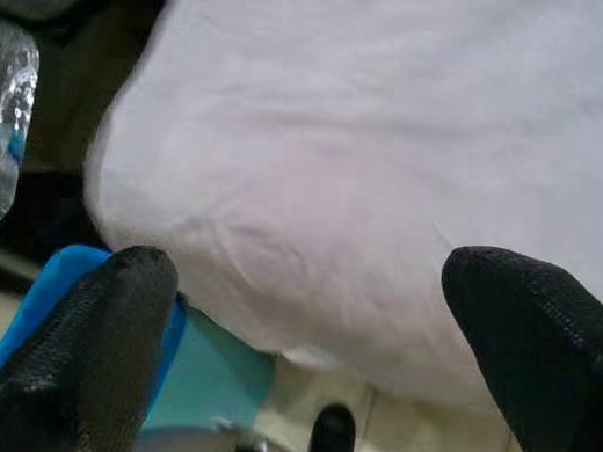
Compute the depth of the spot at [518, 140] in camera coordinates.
about 0.27 m
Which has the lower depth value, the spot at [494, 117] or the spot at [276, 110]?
the spot at [494, 117]
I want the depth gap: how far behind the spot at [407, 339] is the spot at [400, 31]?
about 0.05 m
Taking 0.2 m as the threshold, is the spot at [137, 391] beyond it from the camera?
no
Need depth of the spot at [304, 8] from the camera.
about 0.38 m
